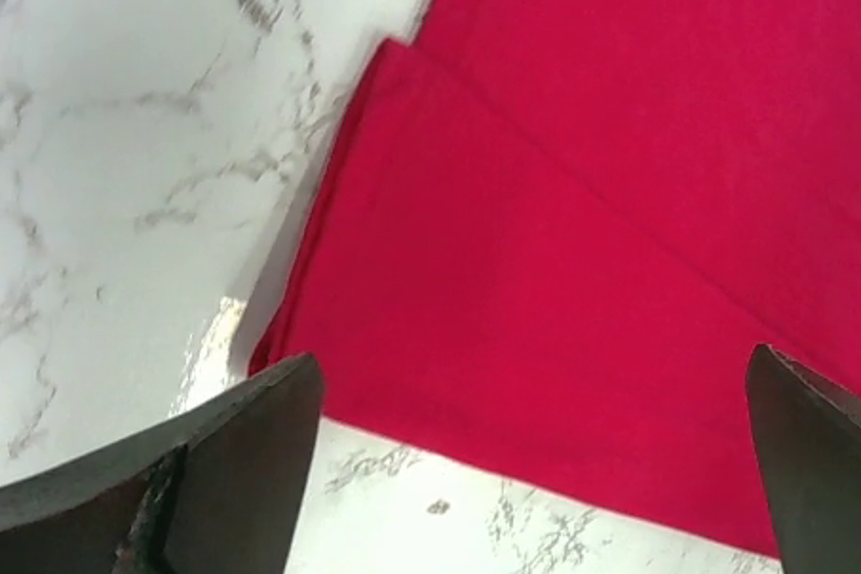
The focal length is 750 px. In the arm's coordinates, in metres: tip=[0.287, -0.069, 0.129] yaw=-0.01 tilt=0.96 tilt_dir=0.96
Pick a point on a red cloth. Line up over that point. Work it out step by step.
Red cloth: pixel (652, 151)
Where the gripper would land: (305, 295)
Error right in the image: about 0.165 m
Error up in the image: about 0.049 m
Image right, in the arm's axes = (cos(yaw), sin(yaw)) = (cos(-0.01), sin(-0.01)) = (1.000, -0.010)
Image up, in the arm's axes = (-sin(yaw), cos(yaw)) = (0.010, 1.000)
Move = error right * image right + error up * image up = 0.165 * (1.000, -0.010) + 0.049 * (0.010, 1.000) = (0.165, 0.047) m
Target = tip + move = (0.287, -0.069) + (0.165, 0.047) = (0.452, -0.022) m
Distance to move = sqrt(0.165^2 + 0.047^2) = 0.172 m
Lined up to begin with (within 0.02 m)? 0.172 >= 0.02, so no
